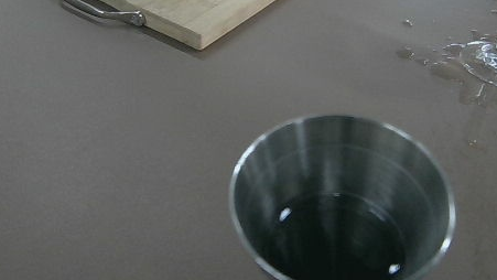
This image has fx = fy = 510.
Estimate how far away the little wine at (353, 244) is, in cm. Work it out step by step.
Actual size ≈ 4.8 cm
Edge pixels: (271, 231), (405, 253)
Size in pixels = sqrt((405 - 271)^2 + (253 - 231)^2) = 136 px
Depth = focal length * actual size / size in pixels = 510 * 4.8 / 136 = 18.0 cm
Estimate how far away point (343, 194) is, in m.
0.19
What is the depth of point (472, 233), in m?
0.31
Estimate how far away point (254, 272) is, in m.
0.27
